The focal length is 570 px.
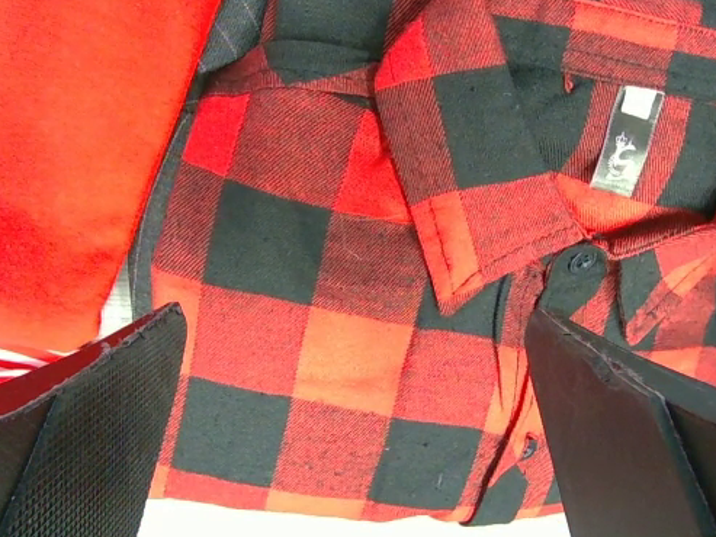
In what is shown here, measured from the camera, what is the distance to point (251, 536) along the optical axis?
0.276m

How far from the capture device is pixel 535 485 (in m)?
0.247

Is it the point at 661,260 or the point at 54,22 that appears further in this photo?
the point at 661,260

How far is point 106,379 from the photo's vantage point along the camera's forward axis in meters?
0.104

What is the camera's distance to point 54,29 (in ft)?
0.576

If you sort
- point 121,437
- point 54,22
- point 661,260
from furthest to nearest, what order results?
1. point 661,260
2. point 54,22
3. point 121,437

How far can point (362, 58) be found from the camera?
18.4cm

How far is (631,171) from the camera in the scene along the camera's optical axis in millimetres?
200

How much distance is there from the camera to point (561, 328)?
0.124 metres

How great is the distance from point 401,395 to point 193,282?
0.087m

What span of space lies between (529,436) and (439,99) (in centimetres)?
14.1

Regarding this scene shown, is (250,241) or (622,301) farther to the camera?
(622,301)

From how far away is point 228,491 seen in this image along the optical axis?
0.231 m

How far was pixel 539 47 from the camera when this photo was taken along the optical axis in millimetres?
182

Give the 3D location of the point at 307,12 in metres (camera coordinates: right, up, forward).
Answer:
(-0.016, 0.082, 0.179)

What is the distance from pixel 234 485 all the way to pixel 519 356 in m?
0.123

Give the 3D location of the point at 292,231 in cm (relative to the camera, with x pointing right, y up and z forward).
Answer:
(-2.2, 1.3, 19.6)

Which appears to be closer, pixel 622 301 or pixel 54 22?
pixel 54 22

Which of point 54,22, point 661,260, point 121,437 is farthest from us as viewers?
point 661,260

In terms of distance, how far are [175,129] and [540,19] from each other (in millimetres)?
127

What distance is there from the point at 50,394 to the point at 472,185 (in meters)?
0.141

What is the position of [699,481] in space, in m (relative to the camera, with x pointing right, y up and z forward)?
(0.045, -0.028, 0.074)

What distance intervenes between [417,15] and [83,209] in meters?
0.129
